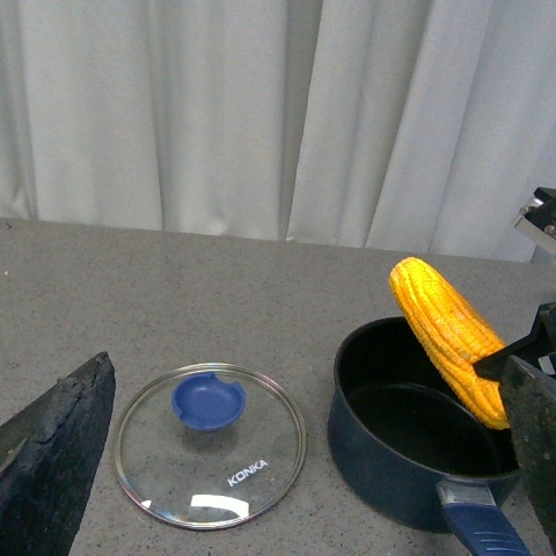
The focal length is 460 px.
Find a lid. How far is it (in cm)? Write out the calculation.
Position in the image: (209, 448)
Endpoints: (114, 446), (305, 446)
Size in the image = 305 - 114 = 191 px
Actual size ≈ 16.6 cm
Distance from the camera = focal length · actual size / size in the image = 460 · 16.6 / 191 = 40.0 cm
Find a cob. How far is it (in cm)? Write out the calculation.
Position in the image: (455, 336)
Endpoints: (432, 360), (485, 321)
Size in the image = √((485 - 432)² + (360 - 321)²) = 66 px
Actual size ≈ 5.1 cm
Distance from the camera = focal length · actual size / size in the image = 460 · 5.1 / 66 = 35.5 cm
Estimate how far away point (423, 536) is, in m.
0.349
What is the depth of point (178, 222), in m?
0.733
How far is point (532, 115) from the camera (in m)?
0.602
